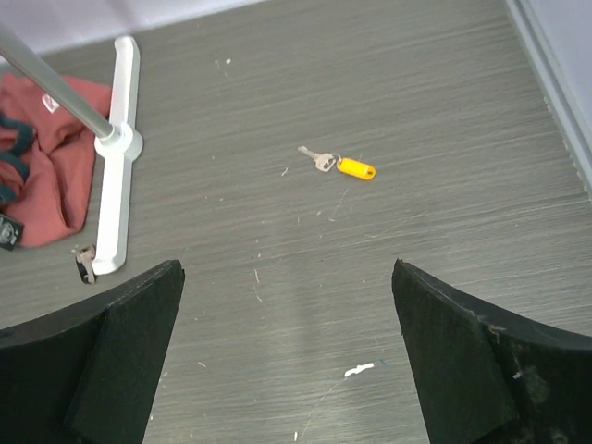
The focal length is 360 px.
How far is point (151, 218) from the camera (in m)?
0.47
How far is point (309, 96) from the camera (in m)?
0.49
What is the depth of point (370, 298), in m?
0.40
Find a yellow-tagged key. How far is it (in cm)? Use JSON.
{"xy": [352, 166], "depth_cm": 44.3}
